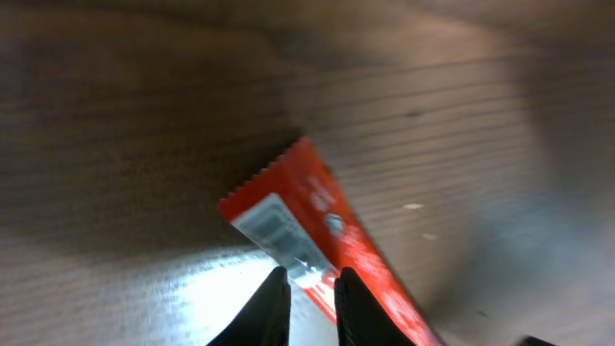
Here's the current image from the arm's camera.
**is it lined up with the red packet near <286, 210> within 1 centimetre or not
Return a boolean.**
False

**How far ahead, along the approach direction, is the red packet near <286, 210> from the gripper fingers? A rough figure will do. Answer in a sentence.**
The fingertips would come level with the red packet near <286, 210> after a forward move of 1 centimetre.

